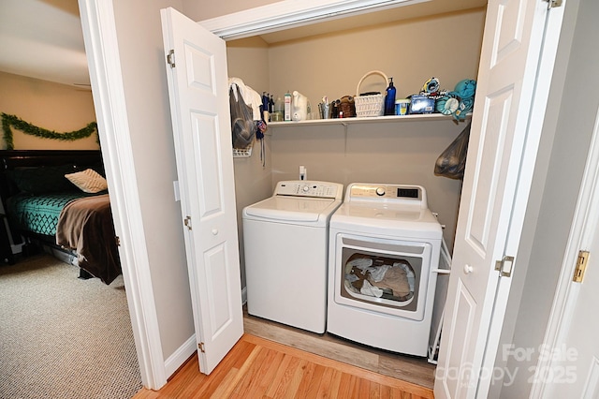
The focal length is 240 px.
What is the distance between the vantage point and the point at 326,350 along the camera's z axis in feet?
5.58

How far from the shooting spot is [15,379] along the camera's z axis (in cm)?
147

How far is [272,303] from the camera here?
191cm

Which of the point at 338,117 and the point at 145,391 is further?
the point at 338,117

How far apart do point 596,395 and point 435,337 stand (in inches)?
38.7

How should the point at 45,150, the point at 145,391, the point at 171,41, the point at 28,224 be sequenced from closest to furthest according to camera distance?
the point at 171,41 < the point at 145,391 < the point at 28,224 < the point at 45,150

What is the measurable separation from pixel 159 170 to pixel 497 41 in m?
1.63

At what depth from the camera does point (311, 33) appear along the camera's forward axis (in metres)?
2.19

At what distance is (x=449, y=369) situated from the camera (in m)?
1.17

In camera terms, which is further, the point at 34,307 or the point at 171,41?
the point at 34,307

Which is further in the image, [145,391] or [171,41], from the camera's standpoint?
[145,391]

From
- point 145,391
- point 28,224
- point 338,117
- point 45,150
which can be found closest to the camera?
point 145,391

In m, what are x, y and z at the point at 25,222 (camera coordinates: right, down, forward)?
(-3.44, 0.29, 2.98)

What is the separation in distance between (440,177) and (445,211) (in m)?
0.30

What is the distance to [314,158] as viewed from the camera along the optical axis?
7.93 ft

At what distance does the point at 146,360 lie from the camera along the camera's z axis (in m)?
1.36

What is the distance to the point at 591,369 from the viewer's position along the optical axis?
684mm

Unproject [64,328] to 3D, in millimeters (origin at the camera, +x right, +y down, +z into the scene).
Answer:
(-1895, 1036, 1910)

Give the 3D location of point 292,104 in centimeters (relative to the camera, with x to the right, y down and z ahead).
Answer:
(-6, -83, 206)

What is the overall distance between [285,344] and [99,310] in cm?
172

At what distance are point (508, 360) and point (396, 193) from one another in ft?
3.88

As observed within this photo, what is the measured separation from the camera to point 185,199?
126 cm

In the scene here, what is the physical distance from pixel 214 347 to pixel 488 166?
69.5 inches
